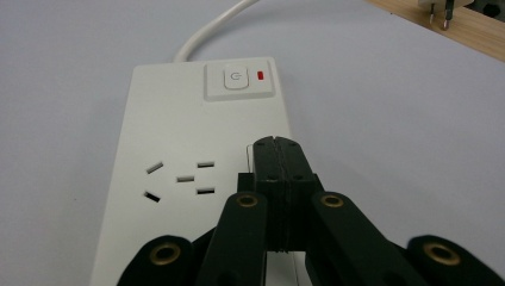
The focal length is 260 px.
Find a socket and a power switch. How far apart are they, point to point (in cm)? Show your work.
Socket: pixel (195, 120), depth ≈ 13.1 cm
Power switch: pixel (236, 72), depth ≈ 14.5 cm
Offset in the image plane ≈ 3.5 cm
Depth offset = 14.5 - 13.1 = 1.4 cm
Total distance = sqrt(offset in the image plane^2 + depth offset^2) = sqrt(3.5^2 + 1.4^2) = 3.8 cm
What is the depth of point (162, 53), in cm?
19.4
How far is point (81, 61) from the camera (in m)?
0.189
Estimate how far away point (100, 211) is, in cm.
13.1
